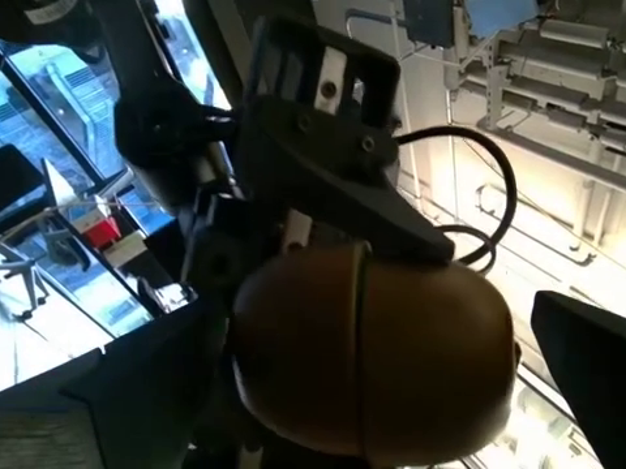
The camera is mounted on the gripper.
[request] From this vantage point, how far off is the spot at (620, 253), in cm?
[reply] About 226.7 cm from the camera.
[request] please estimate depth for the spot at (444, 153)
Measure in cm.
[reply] Somewhere near 333.4 cm.
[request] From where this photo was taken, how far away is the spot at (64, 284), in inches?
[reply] The depth is 141.4 in.
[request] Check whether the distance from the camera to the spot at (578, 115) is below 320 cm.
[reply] Yep
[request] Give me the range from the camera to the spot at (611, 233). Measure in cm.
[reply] It's roughly 224.6 cm from the lens.
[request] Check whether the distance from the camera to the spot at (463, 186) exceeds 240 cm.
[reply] Yep
